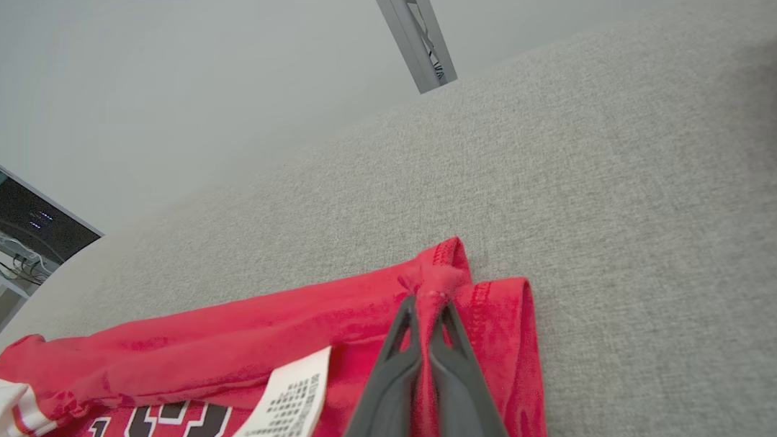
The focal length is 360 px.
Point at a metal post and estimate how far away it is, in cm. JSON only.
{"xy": [415, 37], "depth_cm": 53.3}
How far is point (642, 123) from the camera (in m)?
0.170
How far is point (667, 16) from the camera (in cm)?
22.8
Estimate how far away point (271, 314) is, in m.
0.172
